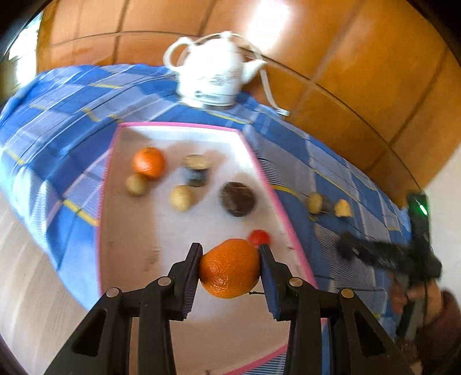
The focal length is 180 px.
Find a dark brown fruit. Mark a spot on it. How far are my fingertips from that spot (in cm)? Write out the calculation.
Where the fingertips would meet: pixel (228, 247), depth ≈ 13.1 cm
Dark brown fruit: pixel (238, 198), depth ≈ 19.5 cm
Forward = object depth - fingertip depth = 19.5 - 13.1 = 6.4 cm
Right of the fingertips ≈ 1.0 cm
Down from the fingertips ≈ -3.7 cm
Straight-line distance = √(forward² + right² + down²) = √(6.4² + 1.0² + (-3.7)²) = 7.5 cm
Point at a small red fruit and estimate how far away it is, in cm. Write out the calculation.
Location: (259, 237)
Opposite edges: (251, 231), (266, 244)
Apparent size = √((266 - 251)² + (244 - 231)²) = 20 px
Real size ≈ 2.0 cm
Depth = focal length × real size / apparent size = 180 × 2.0 / 20 = 18.0 cm
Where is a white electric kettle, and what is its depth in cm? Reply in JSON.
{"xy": [211, 76], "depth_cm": 30.7}
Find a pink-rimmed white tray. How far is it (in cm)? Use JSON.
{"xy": [178, 125], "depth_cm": 24.3}
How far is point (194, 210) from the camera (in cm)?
19.4
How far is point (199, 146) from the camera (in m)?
0.266
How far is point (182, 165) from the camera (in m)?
0.230
